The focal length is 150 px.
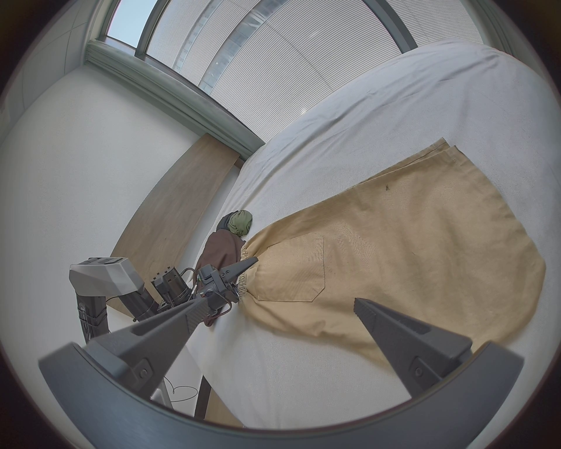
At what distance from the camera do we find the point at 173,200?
0.896 m

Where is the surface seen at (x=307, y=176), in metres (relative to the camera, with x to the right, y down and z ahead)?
(0.080, -0.140, 0.423)

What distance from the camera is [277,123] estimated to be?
1142mm

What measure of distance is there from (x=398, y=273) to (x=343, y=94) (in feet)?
2.896

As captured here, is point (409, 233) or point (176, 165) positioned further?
point (176, 165)

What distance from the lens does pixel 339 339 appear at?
161 millimetres

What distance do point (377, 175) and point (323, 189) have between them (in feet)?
0.436

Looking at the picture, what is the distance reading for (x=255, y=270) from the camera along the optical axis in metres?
0.303

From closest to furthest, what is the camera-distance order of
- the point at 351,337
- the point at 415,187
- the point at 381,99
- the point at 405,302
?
the point at 405,302 → the point at 351,337 → the point at 415,187 → the point at 381,99

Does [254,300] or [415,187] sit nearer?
[415,187]

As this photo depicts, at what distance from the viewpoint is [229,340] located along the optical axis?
0.302 m

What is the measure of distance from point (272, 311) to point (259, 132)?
1.415 meters

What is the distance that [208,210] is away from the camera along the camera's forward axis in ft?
3.555

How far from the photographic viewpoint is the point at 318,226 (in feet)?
0.885

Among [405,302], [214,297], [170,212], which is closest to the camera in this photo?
[405,302]

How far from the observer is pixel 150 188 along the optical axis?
0.840m

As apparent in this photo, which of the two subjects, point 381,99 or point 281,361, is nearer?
point 281,361

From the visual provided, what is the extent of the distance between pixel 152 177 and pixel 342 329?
1.307 meters

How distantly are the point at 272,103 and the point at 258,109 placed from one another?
13.1 cm

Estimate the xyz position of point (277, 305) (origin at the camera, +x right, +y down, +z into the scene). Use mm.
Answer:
(-5, 136, 240)

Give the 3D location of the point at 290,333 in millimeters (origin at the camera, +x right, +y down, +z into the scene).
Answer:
(17, 179, 217)

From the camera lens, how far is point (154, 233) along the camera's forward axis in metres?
0.765

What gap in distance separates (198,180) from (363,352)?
126.8cm
